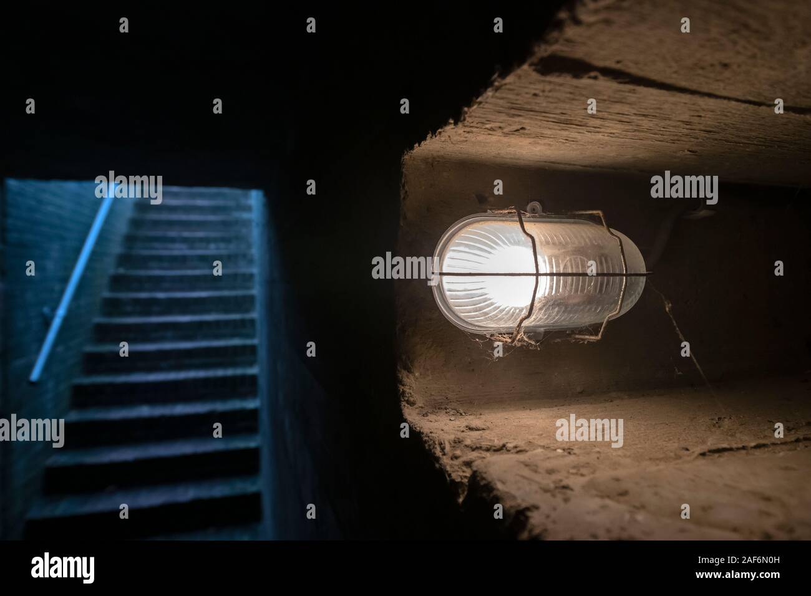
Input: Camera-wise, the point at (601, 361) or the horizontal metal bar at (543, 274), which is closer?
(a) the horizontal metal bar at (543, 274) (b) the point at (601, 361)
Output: a
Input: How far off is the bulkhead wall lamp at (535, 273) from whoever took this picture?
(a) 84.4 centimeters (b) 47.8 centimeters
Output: b
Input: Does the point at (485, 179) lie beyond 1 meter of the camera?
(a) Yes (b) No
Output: b
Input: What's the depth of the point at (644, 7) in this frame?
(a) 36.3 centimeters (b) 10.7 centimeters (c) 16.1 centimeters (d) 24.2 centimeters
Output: a
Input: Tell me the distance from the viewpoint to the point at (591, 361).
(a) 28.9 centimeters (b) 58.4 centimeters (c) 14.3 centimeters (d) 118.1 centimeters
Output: b
